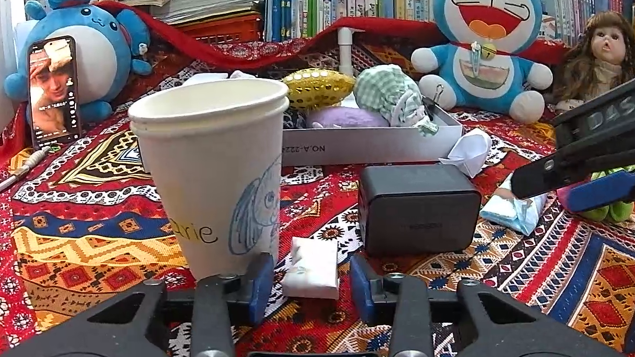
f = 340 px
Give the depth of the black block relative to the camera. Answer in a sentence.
Its depth is about 0.174 m.
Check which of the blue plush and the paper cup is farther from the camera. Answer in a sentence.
That would be the blue plush.
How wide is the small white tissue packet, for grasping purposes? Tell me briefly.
Close to 0.022 m.
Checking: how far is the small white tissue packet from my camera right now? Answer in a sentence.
It's roughly 0.147 m from the lens.
